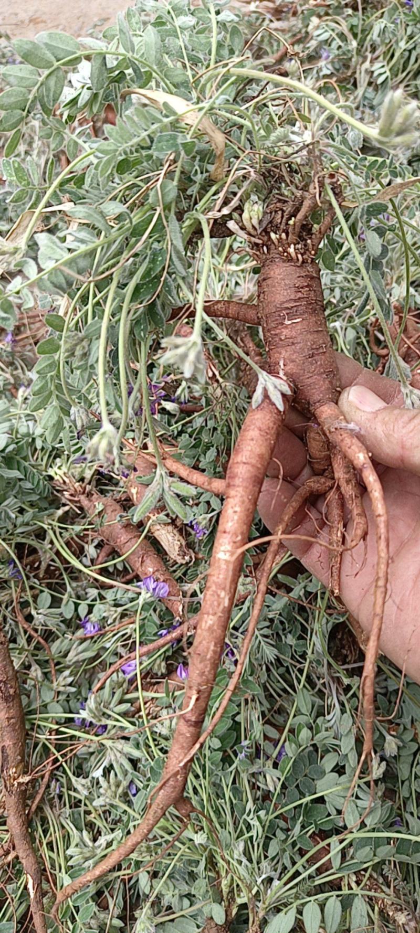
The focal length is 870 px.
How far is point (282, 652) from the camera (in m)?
0.519
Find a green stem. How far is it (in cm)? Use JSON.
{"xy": [368, 285], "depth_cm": 38.6}
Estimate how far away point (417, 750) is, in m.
0.492
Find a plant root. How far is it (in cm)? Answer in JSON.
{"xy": [210, 622], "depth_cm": 37.7}
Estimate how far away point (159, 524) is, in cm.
54.9
